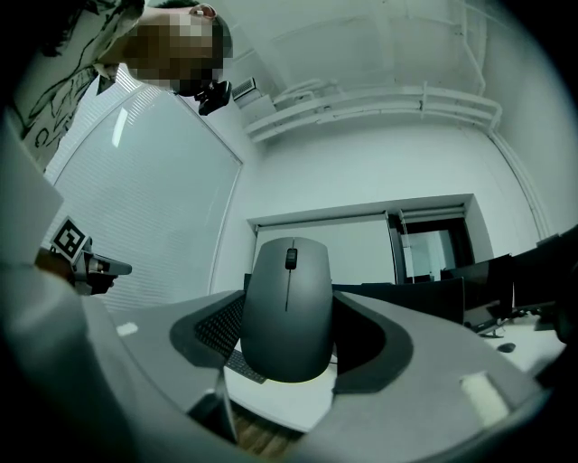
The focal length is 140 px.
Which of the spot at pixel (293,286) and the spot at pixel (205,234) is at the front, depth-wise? spot at pixel (293,286)
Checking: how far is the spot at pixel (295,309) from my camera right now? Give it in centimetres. 7.0
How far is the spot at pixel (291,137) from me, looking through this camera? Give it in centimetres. 168.4
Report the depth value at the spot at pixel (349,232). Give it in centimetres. 107.9
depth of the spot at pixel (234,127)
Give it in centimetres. 124.2
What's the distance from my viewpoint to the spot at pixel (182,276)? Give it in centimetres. 76.8
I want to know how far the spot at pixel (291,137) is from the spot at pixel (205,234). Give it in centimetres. 162.7
